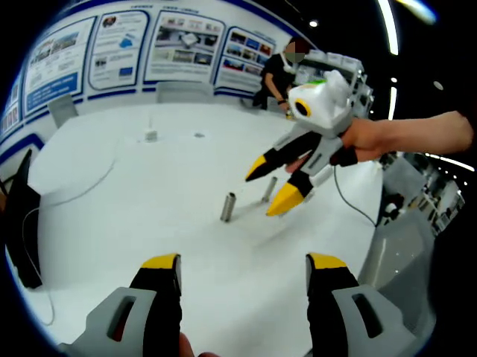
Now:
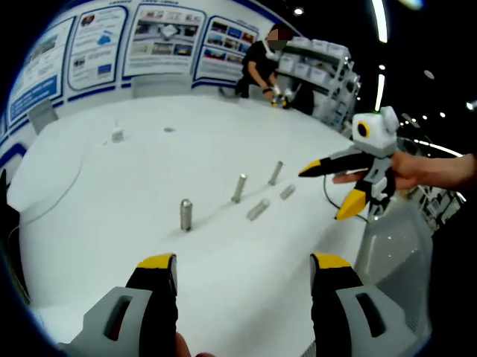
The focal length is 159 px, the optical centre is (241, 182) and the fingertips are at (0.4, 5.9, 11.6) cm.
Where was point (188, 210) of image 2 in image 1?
[232, 202]
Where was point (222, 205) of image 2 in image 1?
[254, 203]
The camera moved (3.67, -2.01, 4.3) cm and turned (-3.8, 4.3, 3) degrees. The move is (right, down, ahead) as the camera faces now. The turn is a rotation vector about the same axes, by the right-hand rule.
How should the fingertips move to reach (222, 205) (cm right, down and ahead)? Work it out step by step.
In image 1: (254, 203)
Lens distortion: small
Without the rotation = (254, 203) rotated by (3.8, -4.3, -3) degrees = (243, 192)
Disparity in x = 243 − 222 = 21 px
Pixels from centre = 243 − 241 = 2 px
Depth = (focal length × move right − pixels from centre × move ahead) ÷ disparity = (159 × 3.67 − 2 × 4.3) ÷ 21 = (583.53 − 8.6) ÷ 21 = 574.93 ÷ 21 = 27.4 cm
Right of the camera ≈ -3.2 cm
Down from the camera ≈ 4.1 cm
From the fingertips = (right, down, depth) − fingertips = (-3.2, 4.1, 27.4) − (0.4, 5.9, 11.6) = (-3.6, -1.8, 15.8) cm
Between the fingers? no
